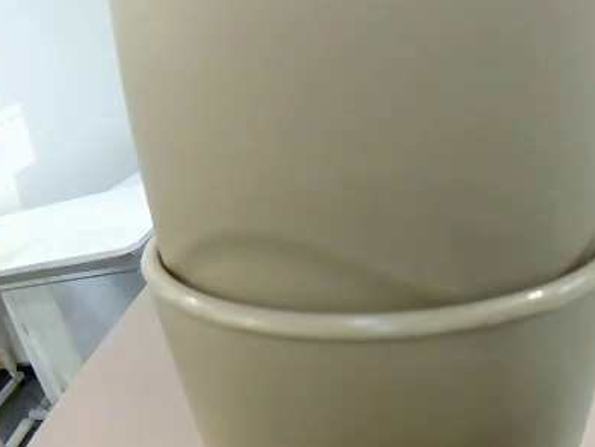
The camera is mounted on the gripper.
relative depth the point at (109, 138) wrt the point at (521, 9) (millimeters): 2531
relative depth the point at (3, 400) wrt the point at (467, 313) (millimeters): 2218
distance from camera to the point at (499, 178) (millimeters): 60
